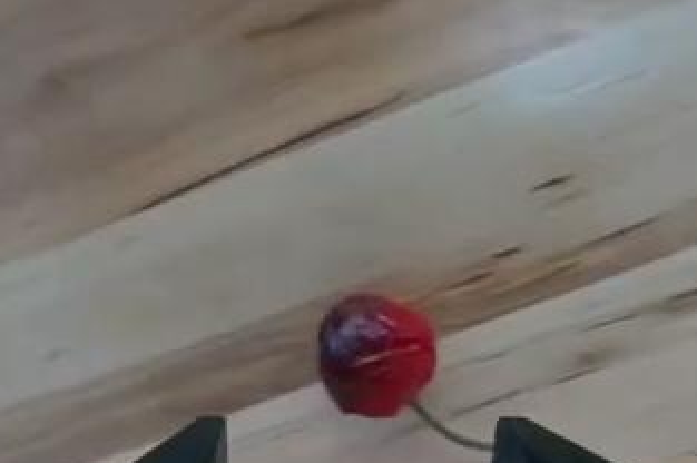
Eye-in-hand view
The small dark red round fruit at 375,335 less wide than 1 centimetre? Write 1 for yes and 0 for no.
0
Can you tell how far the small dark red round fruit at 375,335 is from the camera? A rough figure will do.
13 centimetres, roughly.
